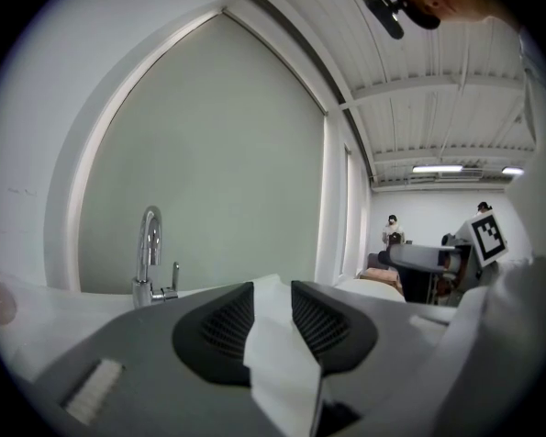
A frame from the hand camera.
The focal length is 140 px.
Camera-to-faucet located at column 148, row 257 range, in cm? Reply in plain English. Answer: The z-distance from the camera to the faucet located at column 148, row 257 is 13.2 centimeters.
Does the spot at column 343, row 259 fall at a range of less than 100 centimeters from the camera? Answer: no
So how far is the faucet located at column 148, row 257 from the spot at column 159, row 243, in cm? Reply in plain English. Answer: The spot at column 159, row 243 lies at a distance from the faucet located at column 148, row 257 of about 2.2 centimeters.
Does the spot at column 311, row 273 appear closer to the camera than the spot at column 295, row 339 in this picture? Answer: no
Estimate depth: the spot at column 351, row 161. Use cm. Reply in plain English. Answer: The distance between the lens and the spot at column 351, row 161 is 205.1 centimeters.
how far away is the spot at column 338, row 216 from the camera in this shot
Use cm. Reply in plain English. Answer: The spot at column 338, row 216 has a depth from the camera of 118.6 centimeters.
